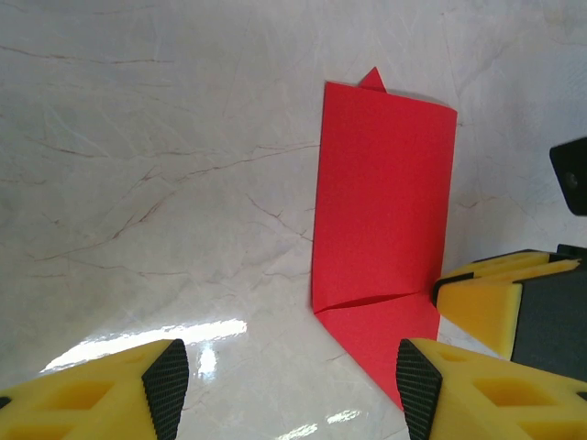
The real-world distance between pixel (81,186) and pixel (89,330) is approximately 41 millimetres.
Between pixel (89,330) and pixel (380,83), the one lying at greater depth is pixel (380,83).
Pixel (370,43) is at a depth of 148 millimetres.
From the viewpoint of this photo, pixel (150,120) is 103 millimetres away.
